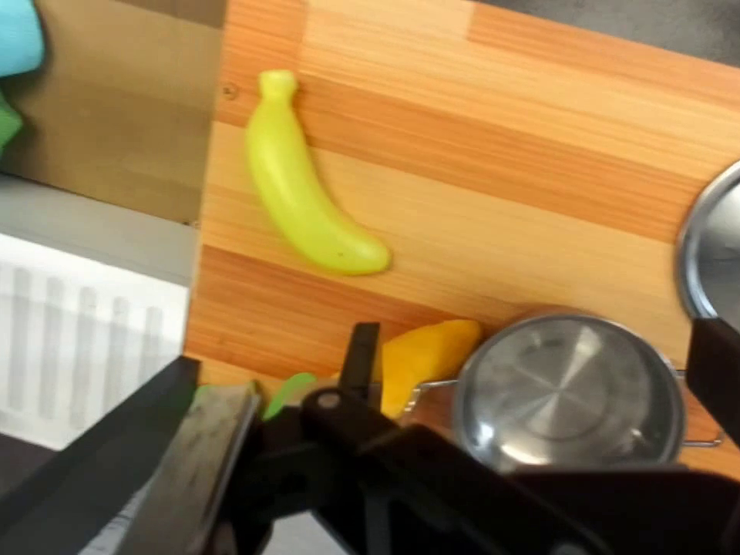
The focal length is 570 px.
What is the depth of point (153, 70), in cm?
35.8
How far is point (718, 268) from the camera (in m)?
0.252
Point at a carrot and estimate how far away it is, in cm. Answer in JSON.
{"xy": [428, 350], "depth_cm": 25.8}
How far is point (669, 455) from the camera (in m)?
0.243
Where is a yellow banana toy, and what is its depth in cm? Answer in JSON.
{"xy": [291, 173], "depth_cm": 24.1}
